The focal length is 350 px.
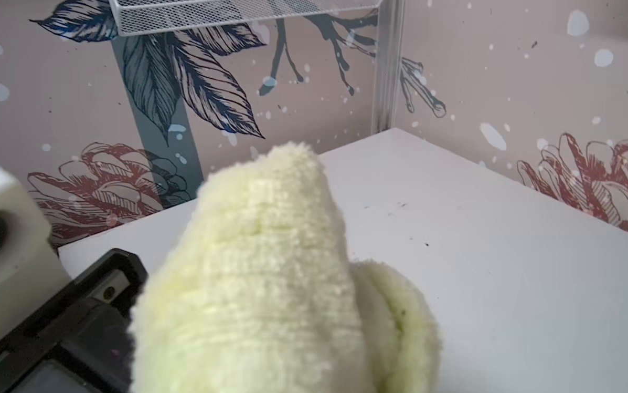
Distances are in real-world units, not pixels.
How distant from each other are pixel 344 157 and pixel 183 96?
0.32m

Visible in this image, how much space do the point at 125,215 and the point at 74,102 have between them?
190 millimetres

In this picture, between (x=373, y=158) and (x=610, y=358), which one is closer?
(x=610, y=358)

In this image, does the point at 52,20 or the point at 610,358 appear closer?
the point at 610,358

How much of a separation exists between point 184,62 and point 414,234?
45.4 cm

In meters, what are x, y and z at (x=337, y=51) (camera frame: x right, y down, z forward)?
(0.048, -0.279, 0.765)

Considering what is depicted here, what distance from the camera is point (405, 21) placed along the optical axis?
78.4cm

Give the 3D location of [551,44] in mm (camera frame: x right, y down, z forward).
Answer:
(373, -221, 571)

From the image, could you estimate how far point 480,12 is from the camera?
0.65 meters

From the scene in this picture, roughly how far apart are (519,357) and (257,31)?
61.1 centimetres

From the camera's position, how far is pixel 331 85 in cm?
78.9

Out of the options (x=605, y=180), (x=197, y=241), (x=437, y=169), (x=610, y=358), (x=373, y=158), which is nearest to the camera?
(x=197, y=241)

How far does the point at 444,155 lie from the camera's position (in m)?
0.73

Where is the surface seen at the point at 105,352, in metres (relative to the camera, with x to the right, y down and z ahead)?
(-0.081, 0.057, 0.134)

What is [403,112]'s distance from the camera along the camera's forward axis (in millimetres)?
859

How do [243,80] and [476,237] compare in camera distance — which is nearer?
[476,237]

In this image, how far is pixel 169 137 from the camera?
0.64 metres

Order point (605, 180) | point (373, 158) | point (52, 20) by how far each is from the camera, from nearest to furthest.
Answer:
point (52, 20)
point (605, 180)
point (373, 158)

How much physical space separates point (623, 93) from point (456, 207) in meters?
0.27

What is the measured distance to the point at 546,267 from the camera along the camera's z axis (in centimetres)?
46.6

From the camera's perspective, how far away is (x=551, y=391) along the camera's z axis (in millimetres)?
328

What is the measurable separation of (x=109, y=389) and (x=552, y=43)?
0.69m

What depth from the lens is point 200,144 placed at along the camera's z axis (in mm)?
671
